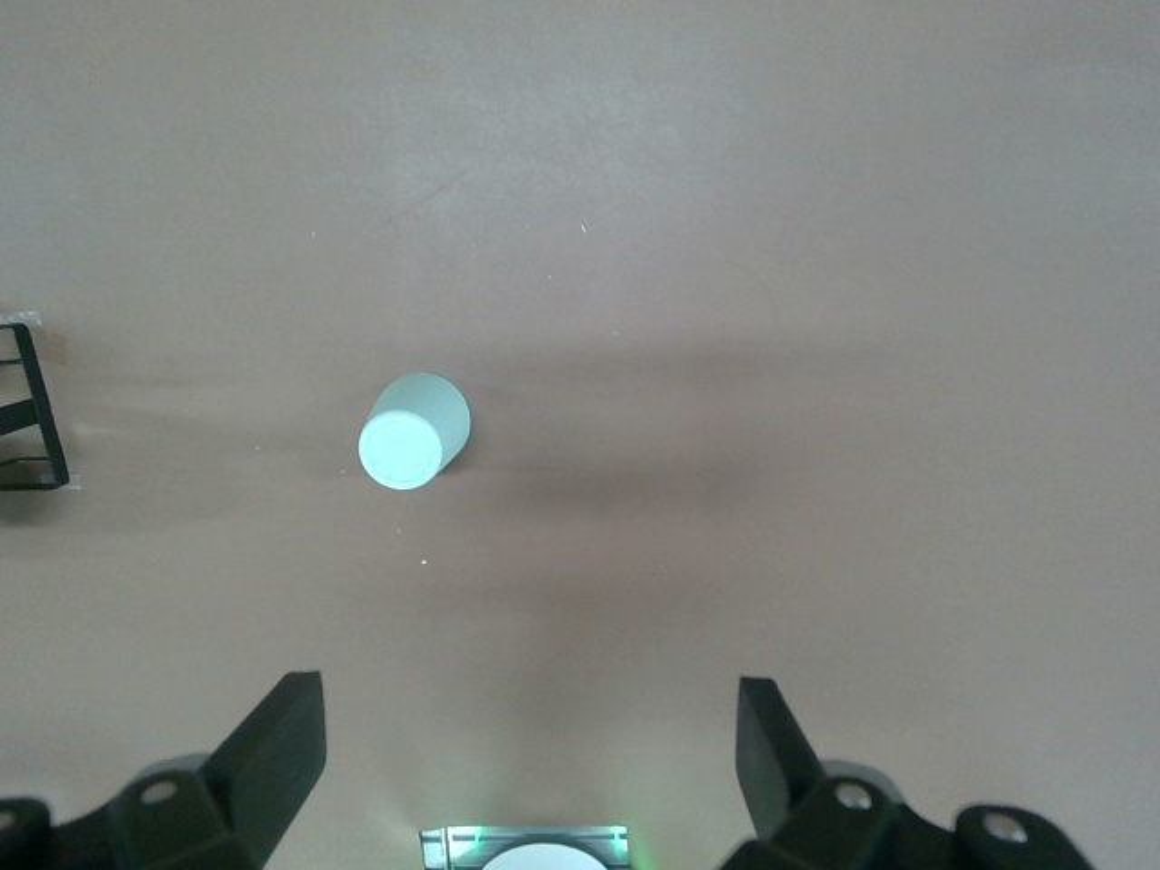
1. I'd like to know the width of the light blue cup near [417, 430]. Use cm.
I'd estimate 6.8 cm.
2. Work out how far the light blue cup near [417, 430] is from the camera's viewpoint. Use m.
Around 0.461 m.
